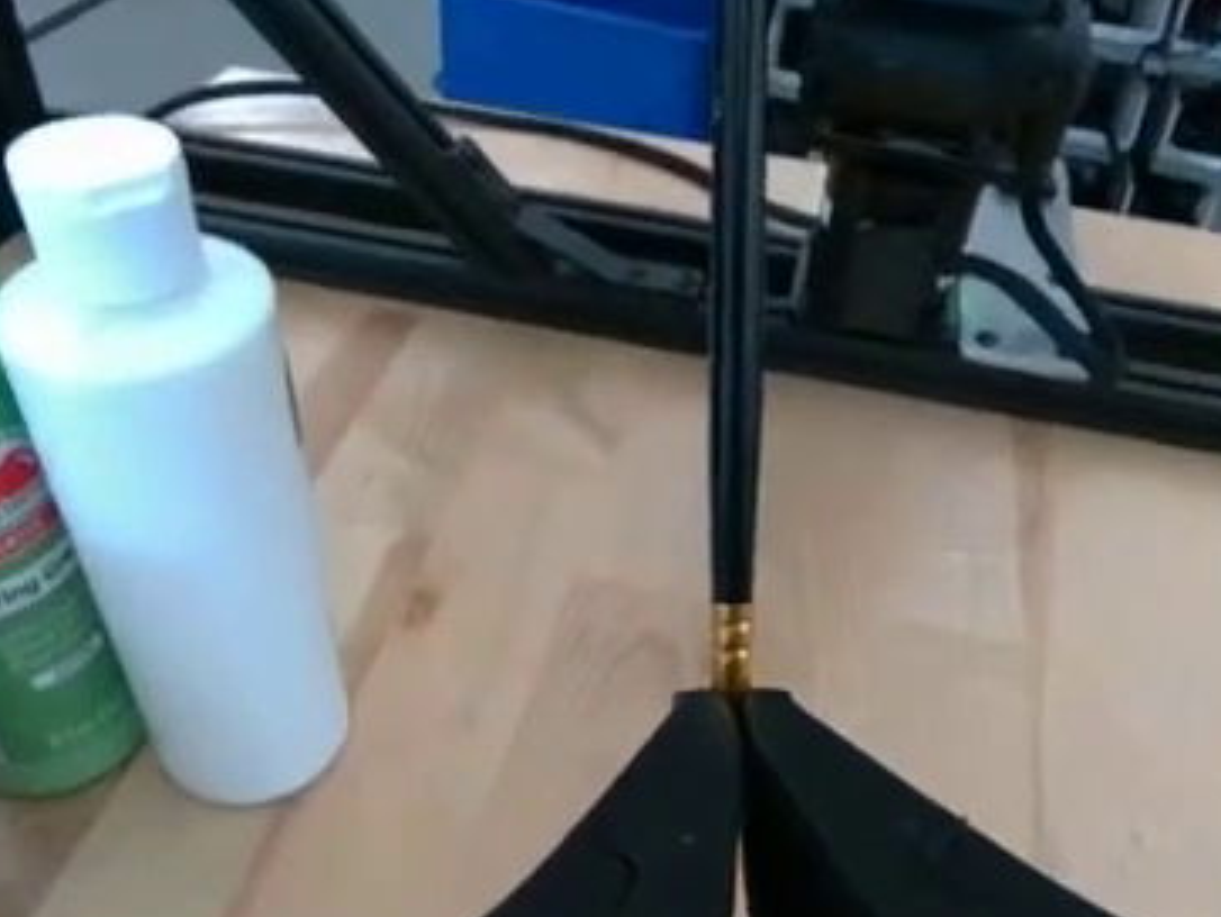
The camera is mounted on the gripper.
If you cut the photo in half but wanted to keep the white bottle located at (133, 321), which half would you throw away, right or left?
Right
If the camera were level and pointing due north, would the white bottle located at (133, 321) be toward the west or east?
West
